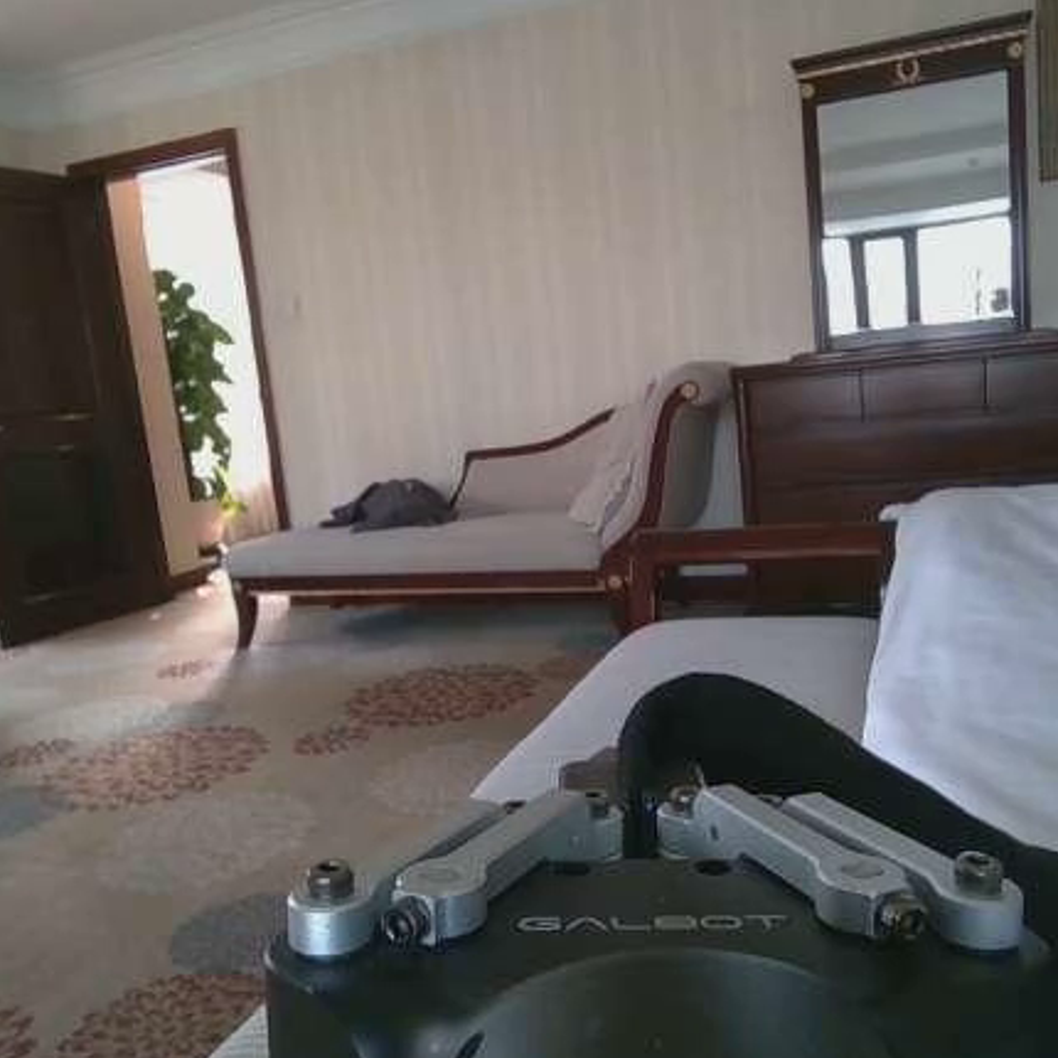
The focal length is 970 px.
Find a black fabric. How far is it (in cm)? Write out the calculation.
Pixel: (399, 503)
Opposite edges: (332, 510), (447, 500)
Span in pixels = √((447 − 332)² + (510 − 500)²) = 115 px
Real span ≈ 48.0 cm
Distance from the camera = focal length × real span ÷ span in pixels = 970 × 48.0 ÷ 115 = 404.9 cm
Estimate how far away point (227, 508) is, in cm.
527.4
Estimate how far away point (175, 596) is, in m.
4.792
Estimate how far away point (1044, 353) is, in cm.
281.4
